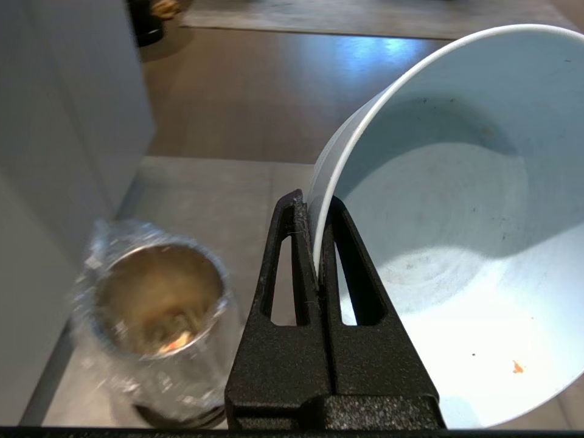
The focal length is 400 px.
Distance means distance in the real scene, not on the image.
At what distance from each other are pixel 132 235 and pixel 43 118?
0.24 metres

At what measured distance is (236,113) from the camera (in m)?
1.40

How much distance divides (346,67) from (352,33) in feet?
1.13

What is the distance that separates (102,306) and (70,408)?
0.33 meters

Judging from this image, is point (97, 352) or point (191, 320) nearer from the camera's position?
point (97, 352)

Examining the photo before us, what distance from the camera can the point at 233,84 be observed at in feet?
5.03

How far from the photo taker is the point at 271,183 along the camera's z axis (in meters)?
1.18

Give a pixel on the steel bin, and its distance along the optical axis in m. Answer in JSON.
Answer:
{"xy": [156, 317], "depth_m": 0.735}

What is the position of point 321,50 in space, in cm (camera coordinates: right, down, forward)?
(12.7, -74.8, 177.9)

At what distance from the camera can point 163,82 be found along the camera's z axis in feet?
4.94

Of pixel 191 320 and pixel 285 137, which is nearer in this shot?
pixel 191 320

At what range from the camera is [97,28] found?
0.77 m

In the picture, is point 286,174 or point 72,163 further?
point 286,174

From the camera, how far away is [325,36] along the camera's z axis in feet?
6.15

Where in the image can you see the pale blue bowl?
(494,213)

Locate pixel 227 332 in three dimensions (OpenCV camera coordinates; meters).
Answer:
(-0.096, 0.167, 0.574)

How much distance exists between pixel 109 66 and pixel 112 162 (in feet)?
0.68

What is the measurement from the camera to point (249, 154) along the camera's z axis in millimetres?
1259

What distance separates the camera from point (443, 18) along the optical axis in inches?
84.02
